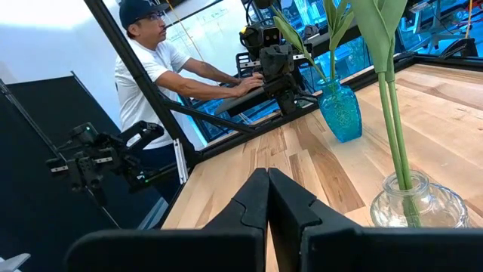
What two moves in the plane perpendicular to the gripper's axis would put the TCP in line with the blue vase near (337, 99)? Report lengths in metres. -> Shift 0.158 metres right and 0.039 metres down.
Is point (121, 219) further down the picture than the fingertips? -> Yes.
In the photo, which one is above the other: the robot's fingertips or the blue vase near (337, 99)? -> In the photo, the blue vase near (337, 99) is above the robot's fingertips.
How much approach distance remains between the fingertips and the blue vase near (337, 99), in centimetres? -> Close to 35.4 centimetres.
